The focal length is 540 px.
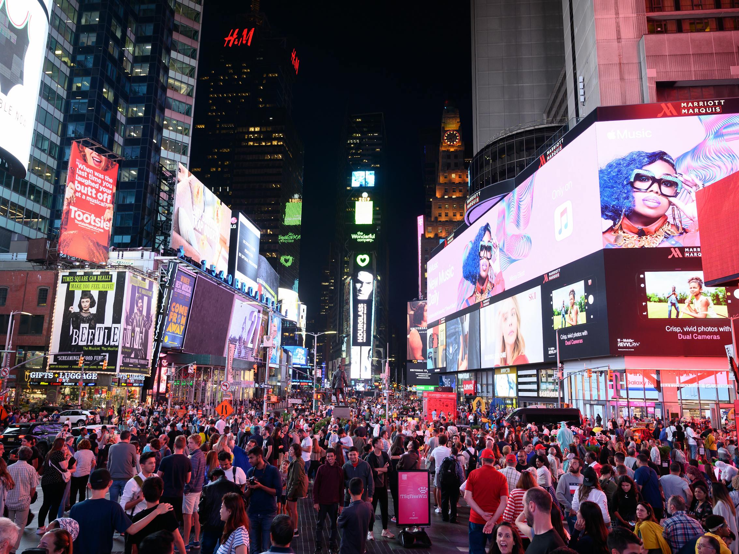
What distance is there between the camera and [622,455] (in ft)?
31.8

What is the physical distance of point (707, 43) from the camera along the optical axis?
4645 centimetres

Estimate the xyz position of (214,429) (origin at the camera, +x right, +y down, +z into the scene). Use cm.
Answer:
(-511, 505, 1788)

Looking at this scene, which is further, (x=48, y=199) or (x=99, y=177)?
(x=48, y=199)

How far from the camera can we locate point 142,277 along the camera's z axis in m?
44.7

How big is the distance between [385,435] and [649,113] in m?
32.3

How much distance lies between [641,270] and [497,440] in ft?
76.1

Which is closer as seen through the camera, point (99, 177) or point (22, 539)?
point (22, 539)

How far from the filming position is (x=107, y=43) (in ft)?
244

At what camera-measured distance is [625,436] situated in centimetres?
2008

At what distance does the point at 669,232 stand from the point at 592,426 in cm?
1490

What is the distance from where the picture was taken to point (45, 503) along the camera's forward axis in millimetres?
10677

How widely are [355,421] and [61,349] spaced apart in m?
28.6

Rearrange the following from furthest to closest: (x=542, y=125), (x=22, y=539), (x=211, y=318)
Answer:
(x=542, y=125) > (x=211, y=318) > (x=22, y=539)

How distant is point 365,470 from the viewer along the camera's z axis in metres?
10.6

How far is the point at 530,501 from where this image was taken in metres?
5.37

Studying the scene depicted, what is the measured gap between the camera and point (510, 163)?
2886 inches

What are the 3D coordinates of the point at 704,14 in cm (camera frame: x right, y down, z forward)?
(2879, -2258, 4688)

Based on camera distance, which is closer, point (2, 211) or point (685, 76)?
point (685, 76)

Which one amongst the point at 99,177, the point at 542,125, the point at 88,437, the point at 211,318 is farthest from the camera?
the point at 542,125

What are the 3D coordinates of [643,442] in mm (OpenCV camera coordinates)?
(9184, 5563, 18284)

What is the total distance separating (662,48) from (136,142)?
2658 inches

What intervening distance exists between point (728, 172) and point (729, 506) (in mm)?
35701
